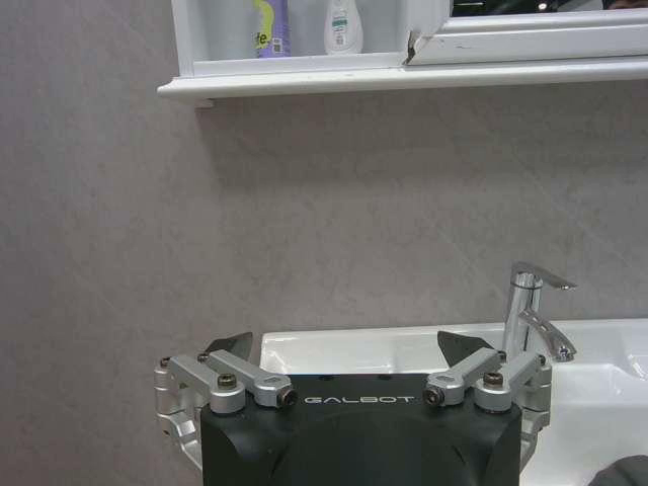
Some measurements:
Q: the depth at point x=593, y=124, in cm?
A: Point x=593, y=124 is at a depth of 57.6 centimeters.
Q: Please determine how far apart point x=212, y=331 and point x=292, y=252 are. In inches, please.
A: Point x=212, y=331 and point x=292, y=252 sit about 7.1 inches from each other.
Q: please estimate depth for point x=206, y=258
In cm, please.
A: Along the camera's viewing axis, point x=206, y=258 is 63.4 centimeters out.
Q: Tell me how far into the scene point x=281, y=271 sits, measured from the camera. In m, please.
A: From the lens, point x=281, y=271 is about 0.636 meters away.
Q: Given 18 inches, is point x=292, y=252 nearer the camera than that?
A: nope
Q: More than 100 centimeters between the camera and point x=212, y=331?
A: nope
